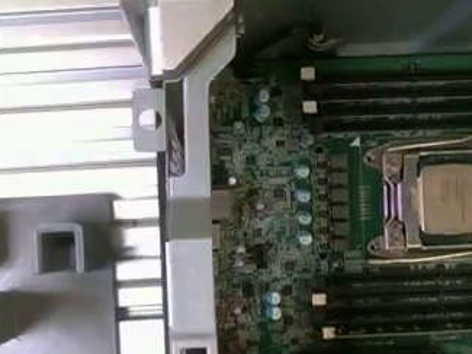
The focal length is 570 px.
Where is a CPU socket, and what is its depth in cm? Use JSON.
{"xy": [449, 187], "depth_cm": 35.1}
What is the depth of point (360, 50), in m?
0.351
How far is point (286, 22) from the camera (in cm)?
29.6
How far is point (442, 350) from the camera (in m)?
0.361
